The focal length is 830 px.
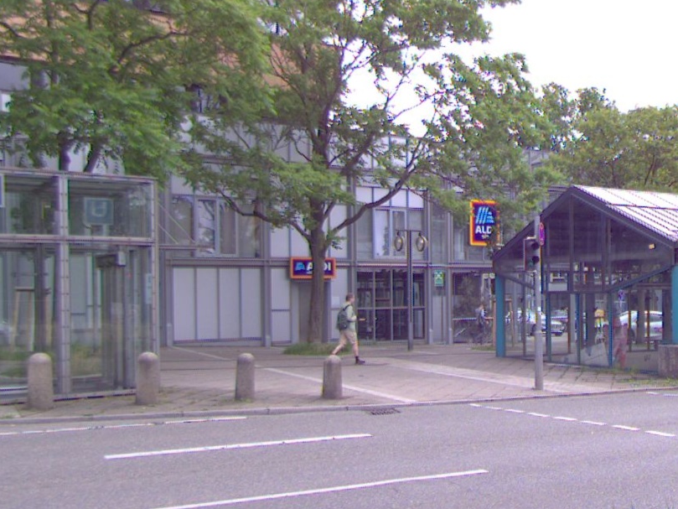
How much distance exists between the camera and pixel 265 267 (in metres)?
30.7

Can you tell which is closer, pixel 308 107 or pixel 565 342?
pixel 565 342

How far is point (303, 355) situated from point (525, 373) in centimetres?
721

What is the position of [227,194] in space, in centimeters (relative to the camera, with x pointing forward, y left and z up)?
(3038, 371, 195)

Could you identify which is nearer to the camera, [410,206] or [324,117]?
[324,117]

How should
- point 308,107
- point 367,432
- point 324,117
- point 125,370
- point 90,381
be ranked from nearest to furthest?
point 367,432 < point 125,370 < point 90,381 < point 308,107 < point 324,117

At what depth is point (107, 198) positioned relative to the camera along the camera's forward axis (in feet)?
56.8

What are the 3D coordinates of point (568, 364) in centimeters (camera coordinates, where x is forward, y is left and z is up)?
(1964, -559, -259)

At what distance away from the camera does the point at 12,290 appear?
23042 mm

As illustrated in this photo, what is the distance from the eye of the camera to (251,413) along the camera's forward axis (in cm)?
1287

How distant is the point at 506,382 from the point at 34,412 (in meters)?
8.09

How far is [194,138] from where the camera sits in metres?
30.0

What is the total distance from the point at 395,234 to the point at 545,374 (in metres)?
11.2

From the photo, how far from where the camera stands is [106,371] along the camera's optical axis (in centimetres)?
1578

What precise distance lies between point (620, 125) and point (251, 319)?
598 inches

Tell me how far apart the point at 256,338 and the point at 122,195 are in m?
14.6

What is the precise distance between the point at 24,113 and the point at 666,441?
13.0 m

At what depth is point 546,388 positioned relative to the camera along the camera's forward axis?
49.7ft

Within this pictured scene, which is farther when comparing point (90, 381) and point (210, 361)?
point (210, 361)

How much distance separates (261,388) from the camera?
14.8 m

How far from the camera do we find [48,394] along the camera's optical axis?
554 inches

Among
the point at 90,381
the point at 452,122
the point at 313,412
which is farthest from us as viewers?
the point at 452,122

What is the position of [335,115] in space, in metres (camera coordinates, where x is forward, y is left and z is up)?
(27.92, 0.02, 4.35)
